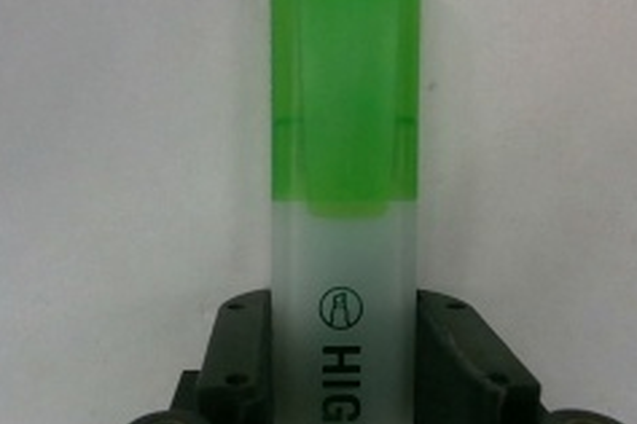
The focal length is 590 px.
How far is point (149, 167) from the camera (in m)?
0.11
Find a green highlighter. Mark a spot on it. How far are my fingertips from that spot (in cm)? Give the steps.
Where the fingertips would meet: at (342, 336), depth ≈ 11.4 cm
Green highlighter: at (345, 17), depth ≈ 8.2 cm
Forward = object depth − fingertip depth = 8.2 − 11.4 = -3.2 cm
Right of the fingertips ≈ -0.2 cm
Down from the fingertips ≈ -4.7 cm
Straight-line distance = √(forward² + right² + down²) = √((-3.2)² + (-0.2)² + (-4.7)²) = 5.7 cm
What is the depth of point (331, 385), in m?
0.09
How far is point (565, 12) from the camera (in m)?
0.11
